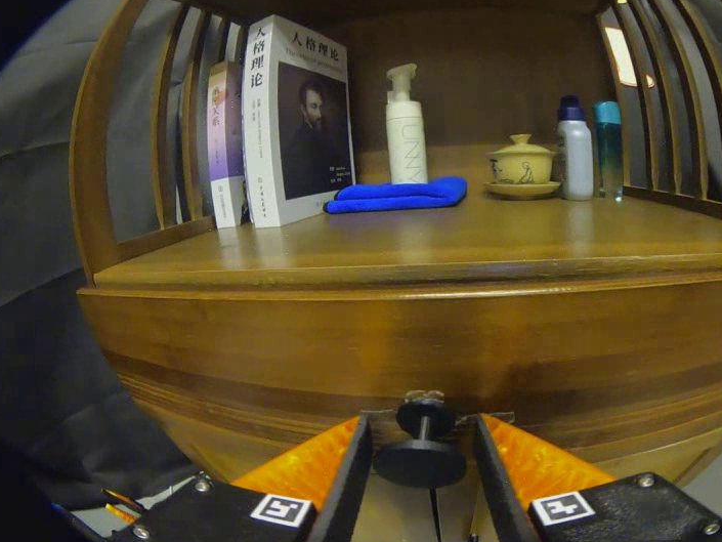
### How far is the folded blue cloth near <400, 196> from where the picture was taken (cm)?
~32.9 cm

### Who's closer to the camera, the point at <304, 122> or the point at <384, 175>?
the point at <304, 122>

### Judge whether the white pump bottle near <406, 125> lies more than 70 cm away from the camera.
no

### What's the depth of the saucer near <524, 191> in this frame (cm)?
~31.4 cm

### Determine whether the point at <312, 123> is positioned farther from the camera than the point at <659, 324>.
yes

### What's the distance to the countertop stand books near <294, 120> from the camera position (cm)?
~31.3 cm

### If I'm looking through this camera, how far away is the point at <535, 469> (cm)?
~7.6 cm

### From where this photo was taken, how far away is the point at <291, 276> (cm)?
~15.3 cm

